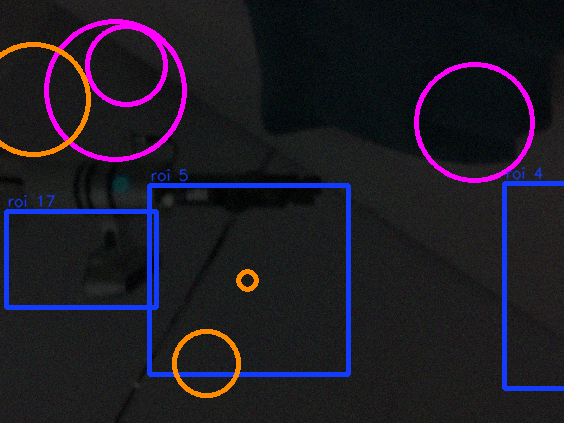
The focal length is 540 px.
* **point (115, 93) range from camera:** 78.9 centimeters.
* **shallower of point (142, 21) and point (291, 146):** Point (142, 21).
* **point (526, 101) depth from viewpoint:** 31.2 centimeters.
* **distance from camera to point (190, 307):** 79.7 centimeters.
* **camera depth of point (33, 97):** 75.6 centimeters.
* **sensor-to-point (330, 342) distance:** 86.4 centimeters.
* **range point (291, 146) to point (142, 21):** 26.5 centimeters.
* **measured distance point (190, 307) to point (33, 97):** 37.0 centimeters.
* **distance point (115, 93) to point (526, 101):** 62.4 centimeters.
